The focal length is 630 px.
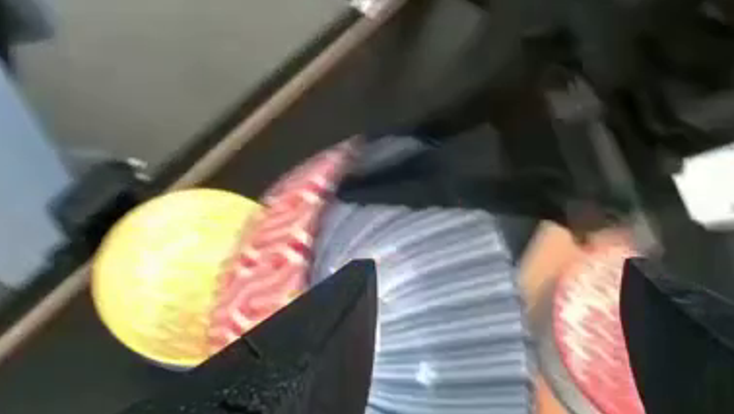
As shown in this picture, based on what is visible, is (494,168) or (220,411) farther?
(494,168)

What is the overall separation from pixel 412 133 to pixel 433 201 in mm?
22

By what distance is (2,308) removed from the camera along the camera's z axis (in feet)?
1.480

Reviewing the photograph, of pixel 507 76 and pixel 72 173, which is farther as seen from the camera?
pixel 72 173

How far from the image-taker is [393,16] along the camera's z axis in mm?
659

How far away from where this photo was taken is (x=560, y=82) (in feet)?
0.564

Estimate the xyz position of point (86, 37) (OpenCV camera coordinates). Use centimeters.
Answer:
(-61.3, -37.6, 148.1)

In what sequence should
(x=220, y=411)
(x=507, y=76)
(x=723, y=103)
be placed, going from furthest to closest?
(x=507, y=76) > (x=723, y=103) > (x=220, y=411)

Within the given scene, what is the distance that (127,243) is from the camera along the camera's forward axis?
0.431 meters

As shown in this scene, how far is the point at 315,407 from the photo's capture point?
0.235 feet

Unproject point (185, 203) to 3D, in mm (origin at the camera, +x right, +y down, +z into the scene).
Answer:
(-120, -3, 448)

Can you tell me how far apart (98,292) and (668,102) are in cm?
35.3

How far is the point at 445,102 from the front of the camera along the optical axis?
0.188 m

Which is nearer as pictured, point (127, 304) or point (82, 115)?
point (127, 304)

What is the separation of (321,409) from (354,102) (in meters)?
0.536

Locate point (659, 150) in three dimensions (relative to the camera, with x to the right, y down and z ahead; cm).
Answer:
(8.0, -1.5, 16.4)

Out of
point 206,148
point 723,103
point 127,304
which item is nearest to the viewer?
point 723,103

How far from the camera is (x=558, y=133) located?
0.169m

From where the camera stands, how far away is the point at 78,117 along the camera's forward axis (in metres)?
1.374

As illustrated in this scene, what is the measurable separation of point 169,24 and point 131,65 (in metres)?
0.147

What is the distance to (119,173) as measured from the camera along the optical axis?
450mm

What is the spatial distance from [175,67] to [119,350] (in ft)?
3.729

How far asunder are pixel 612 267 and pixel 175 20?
1397 mm
